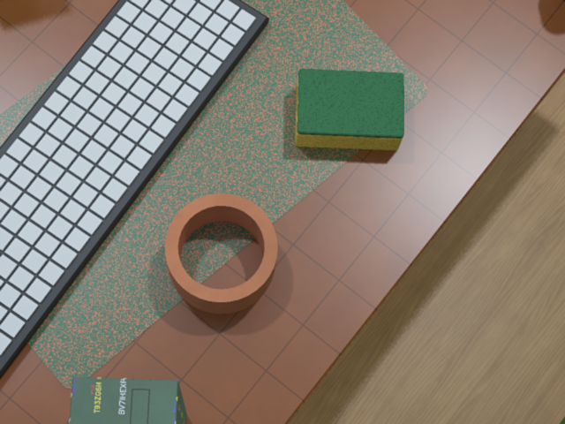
- Tell me how far it is between the keyboard located at (104, 142) and the sponge located at (350, 109).
- Approx. 9.0 inches
- Is the sponge located at (350, 109) less than 100 inches out from the lens? Return a boolean.
- True
- How far off is the spot at (152, 422) from the spot at (392, 119)?
- Approx. 15.5 inches
- From where this photo was taken, how far away is the keyboard located at (104, 142)?
- Approx. 42.9 inches
- Could you estimate how far the spot at (100, 123) is from the camera?
- Approx. 43.1 inches
